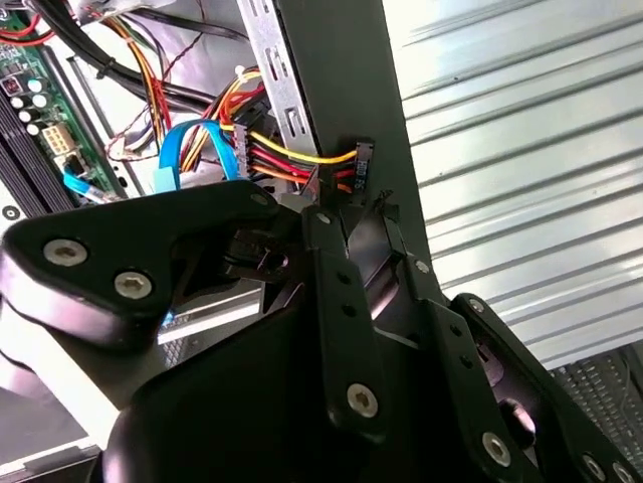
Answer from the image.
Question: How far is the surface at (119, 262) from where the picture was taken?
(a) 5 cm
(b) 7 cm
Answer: (b)

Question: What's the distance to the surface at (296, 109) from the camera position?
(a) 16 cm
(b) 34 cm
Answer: (a)

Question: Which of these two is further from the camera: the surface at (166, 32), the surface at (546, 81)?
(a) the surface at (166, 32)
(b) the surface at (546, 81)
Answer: (b)

